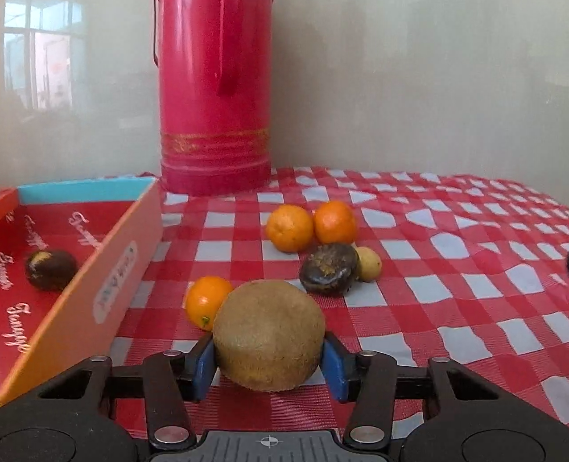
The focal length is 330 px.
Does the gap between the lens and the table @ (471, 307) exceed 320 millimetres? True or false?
False.
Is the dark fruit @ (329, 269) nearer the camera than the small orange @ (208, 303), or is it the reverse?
That's the small orange.
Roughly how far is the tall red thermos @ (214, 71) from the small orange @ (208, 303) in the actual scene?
Looks like 245 millimetres.
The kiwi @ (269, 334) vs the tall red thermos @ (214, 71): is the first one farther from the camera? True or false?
False.
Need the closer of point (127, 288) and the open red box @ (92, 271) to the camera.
Closer: the open red box @ (92, 271)
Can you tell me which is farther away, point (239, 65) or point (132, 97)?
Farther: point (132, 97)
